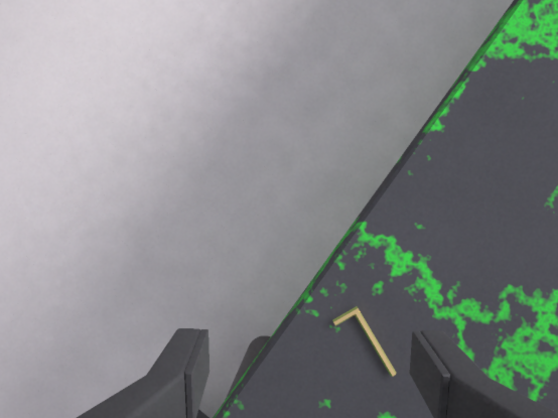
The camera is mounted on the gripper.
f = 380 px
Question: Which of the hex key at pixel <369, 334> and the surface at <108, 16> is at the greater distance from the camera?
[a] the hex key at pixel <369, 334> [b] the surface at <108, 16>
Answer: [b]

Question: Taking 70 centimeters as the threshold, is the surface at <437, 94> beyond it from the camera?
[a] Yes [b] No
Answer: [a]

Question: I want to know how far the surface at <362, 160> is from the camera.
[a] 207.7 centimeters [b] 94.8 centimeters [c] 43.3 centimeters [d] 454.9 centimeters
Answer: [b]

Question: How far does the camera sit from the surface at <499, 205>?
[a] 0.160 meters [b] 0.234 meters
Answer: [b]

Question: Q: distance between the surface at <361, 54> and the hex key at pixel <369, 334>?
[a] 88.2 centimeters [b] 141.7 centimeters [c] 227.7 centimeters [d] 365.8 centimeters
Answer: [a]

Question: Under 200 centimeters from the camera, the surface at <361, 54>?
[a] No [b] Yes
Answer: [b]

